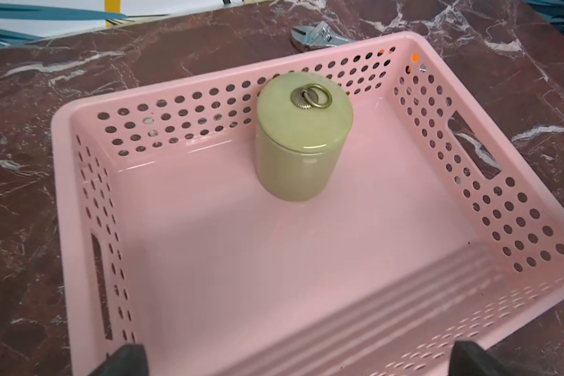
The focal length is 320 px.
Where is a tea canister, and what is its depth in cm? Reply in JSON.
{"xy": [303, 103], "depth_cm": 24.8}
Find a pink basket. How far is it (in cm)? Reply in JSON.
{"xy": [296, 313], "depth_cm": 26.6}
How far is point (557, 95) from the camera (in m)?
0.451
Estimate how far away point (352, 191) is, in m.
0.328
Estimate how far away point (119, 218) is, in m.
0.275
